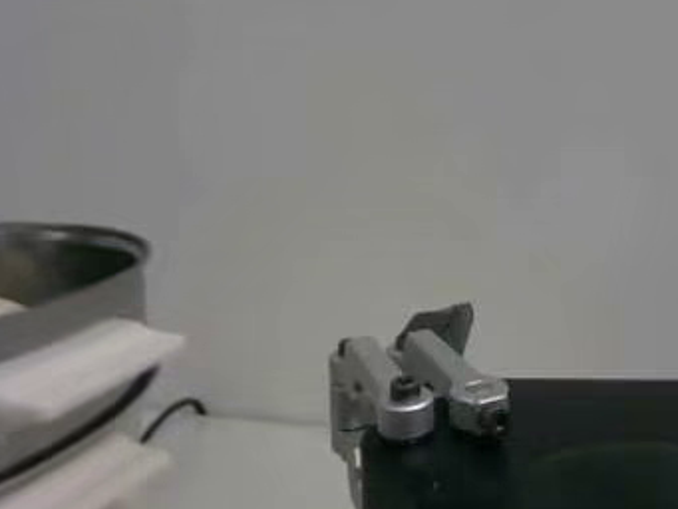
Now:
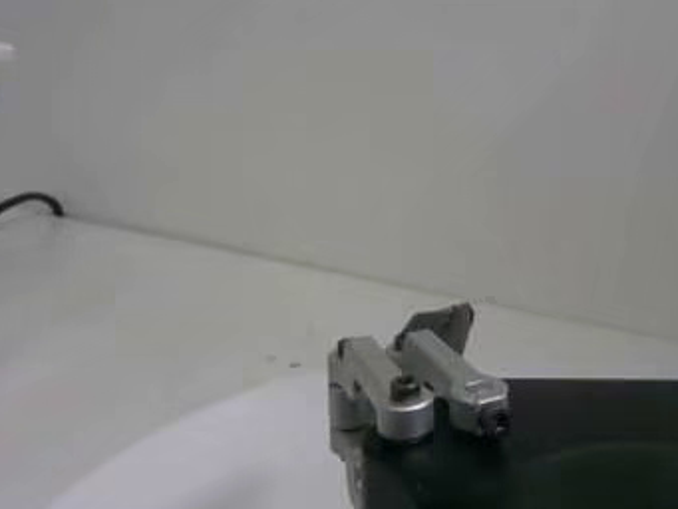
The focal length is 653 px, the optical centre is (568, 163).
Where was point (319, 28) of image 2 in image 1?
[415, 215]
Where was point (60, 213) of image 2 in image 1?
[204, 413]
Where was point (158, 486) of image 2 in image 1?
out of view
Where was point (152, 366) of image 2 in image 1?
out of view
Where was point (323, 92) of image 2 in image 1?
[426, 273]
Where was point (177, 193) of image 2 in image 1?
[304, 381]
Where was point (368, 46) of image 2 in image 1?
[463, 226]
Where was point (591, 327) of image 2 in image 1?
out of view
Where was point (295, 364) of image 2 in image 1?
out of view
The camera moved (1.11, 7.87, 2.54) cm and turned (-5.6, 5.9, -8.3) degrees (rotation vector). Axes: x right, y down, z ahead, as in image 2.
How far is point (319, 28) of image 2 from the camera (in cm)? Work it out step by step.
Match in image 1: (415, 215)
Lens distortion: small
Corrected for the turn = (415, 215) rotated by (5.6, -5.9, 8.3) degrees = (341, 124)
Disparity in y = 124 − 28 = 96 px
Pixels from centre = 124 − 163 = -39 px
Depth = (focal length × move down − pixels from centre × move ahead) / disparity = (653 × 7.87 − (-39) × 2.54) / 96 = (5139.11 − (-99.06)) / 96 = 5238.17 / 96 = 54.6 cm
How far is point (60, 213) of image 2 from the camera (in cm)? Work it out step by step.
Match in image 1: (204, 413)
Lens distortion: small
Corrected for the turn = (204, 413) rotated by (5.6, -5.9, 8.3) degrees = (93, 295)
Disparity in y = 295 − 213 = 82 px
Pixels from centre = 295 − 163 = 132 px
Depth = (focal length × move down − pixels from centre × move ahead) / disparity = (653 × 7.87 − 132 × 2.54) / 82 = (5139.11 − 335.28) / 82 = 4803.83 / 82 = 58.6 cm
